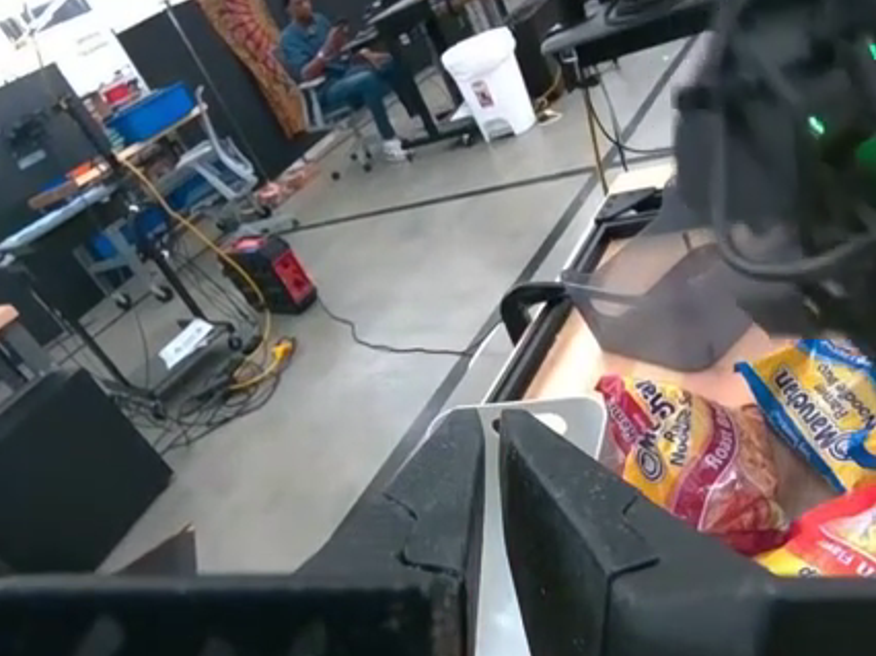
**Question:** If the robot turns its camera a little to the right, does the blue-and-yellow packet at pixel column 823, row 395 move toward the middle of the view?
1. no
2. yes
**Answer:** 2

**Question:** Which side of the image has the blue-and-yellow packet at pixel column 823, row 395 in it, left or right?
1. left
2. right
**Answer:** 2

